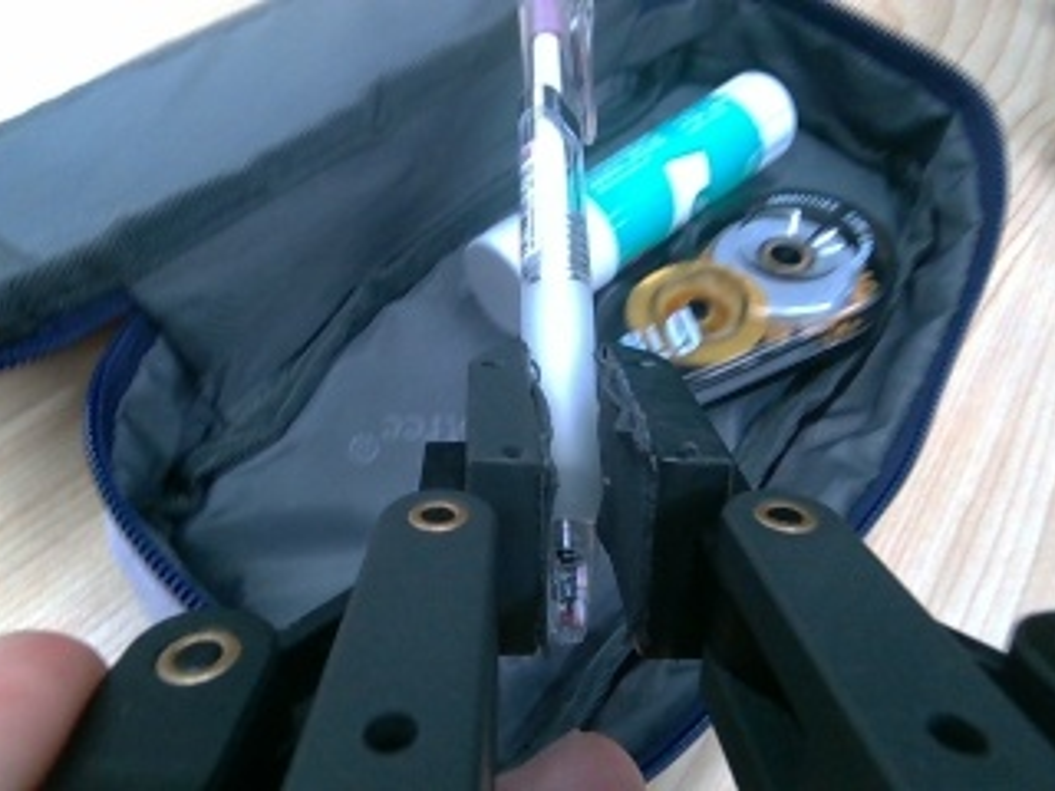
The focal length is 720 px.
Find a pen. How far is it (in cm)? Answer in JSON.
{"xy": [548, 311], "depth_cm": 10.6}
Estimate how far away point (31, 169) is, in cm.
15.6
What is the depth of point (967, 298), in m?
0.151
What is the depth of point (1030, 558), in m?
0.164
